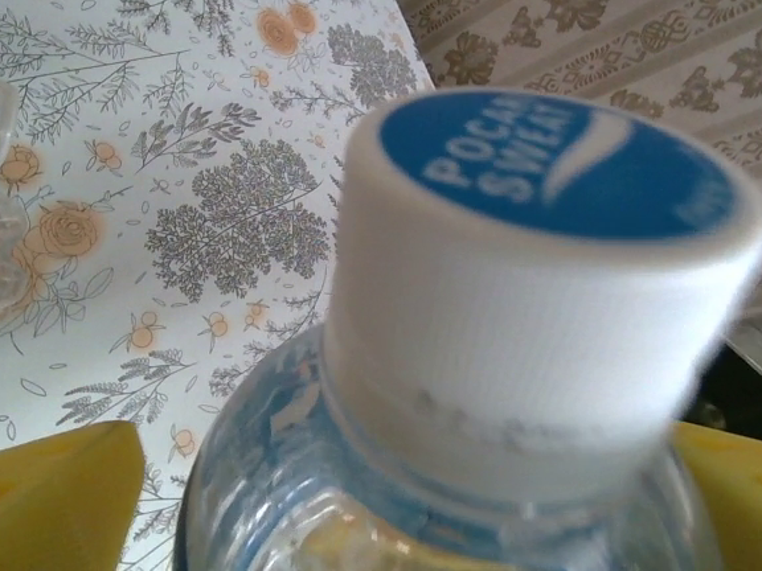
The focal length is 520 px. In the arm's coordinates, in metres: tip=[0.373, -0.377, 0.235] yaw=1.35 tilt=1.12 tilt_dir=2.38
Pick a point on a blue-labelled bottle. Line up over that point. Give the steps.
Blue-labelled bottle: at (549, 261)
Spot straight below the gripper: (33, 470)
Offset right in the image ≈ -0.002 m
Offset up in the image ≈ 0.024 m
Image right, in the arm's axes = (cos(yaw), sin(yaw)) = (cos(1.35), sin(1.35)) = (0.219, 0.976)
Image up, in the arm's axes = (-sin(yaw), cos(yaw)) = (-0.976, 0.219)
Move = offset right × image right + offset up × image up = -0.002 × (0.219, 0.976) + 0.024 × (-0.976, 0.219) = (-0.024, 0.003) m
Target = tip + move = (0.373, -0.377) + (-0.024, 0.003) = (0.349, -0.374) m
Length of the move = √((-0.024)² + 0.003²) = 0.024 m
Lined up before moving (within 0.02 m)? 0.024 ≥ 0.02, so no
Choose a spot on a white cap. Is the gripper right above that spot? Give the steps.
White cap: at (506, 360)
Spot straight below the gripper: (33, 470)
Offset right in the image ≈ 0.001 m
Offset up in the image ≈ 0.012 m
Image right, in the arm's axes = (cos(yaw), sin(yaw)) = (cos(1.35), sin(1.35)) = (0.219, 0.976)
Image up, in the arm's axes = (-sin(yaw), cos(yaw)) = (-0.976, 0.219)
Move = offset right × image right + offset up × image up = 0.001 × (0.219, 0.976) + 0.012 × (-0.976, 0.219) = (-0.011, 0.004) m
Target = tip + move = (0.373, -0.377) + (-0.011, 0.004) = (0.362, -0.373) m
Length of the move = √((-0.011)² + 0.004²) = 0.012 m
Lined up (within 0.02 m)? 0.012 < 0.02, so yes
